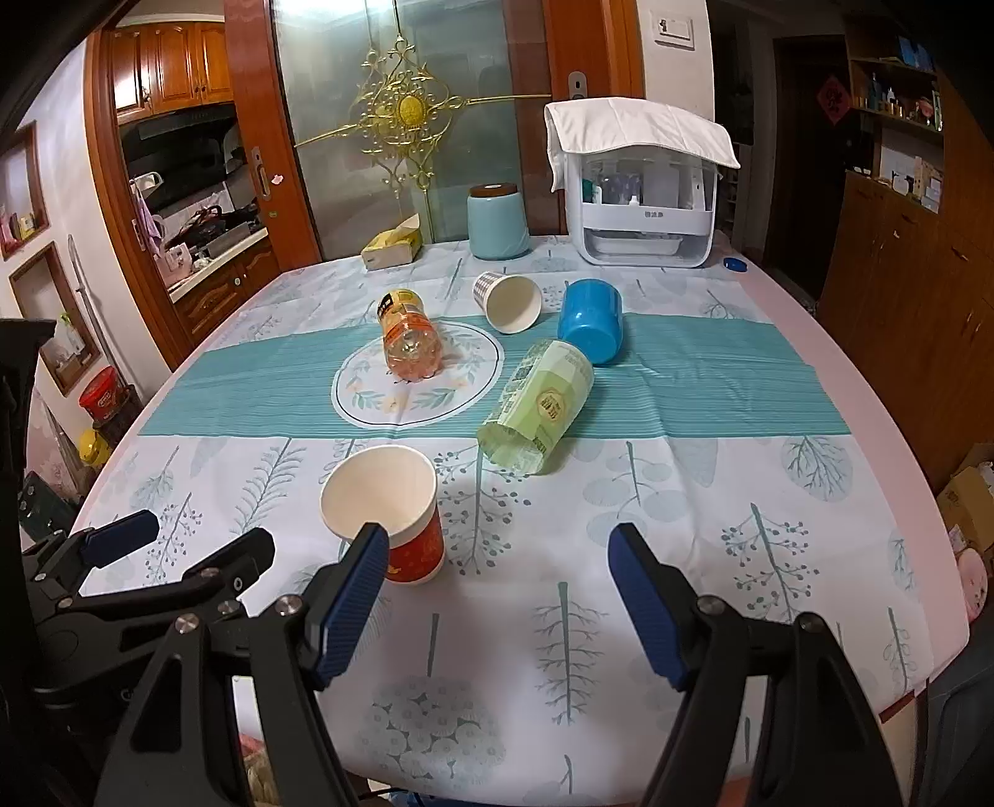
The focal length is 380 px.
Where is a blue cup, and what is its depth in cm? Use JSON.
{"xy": [591, 303], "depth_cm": 38.1}
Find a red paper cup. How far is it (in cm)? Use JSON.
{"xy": [388, 486], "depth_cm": 22.3}
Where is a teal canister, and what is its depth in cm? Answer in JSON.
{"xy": [495, 208], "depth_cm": 57.9}
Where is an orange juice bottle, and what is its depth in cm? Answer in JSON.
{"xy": [412, 346], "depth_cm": 37.6}
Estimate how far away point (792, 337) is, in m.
0.41
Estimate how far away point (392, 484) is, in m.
0.22
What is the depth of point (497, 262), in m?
0.64
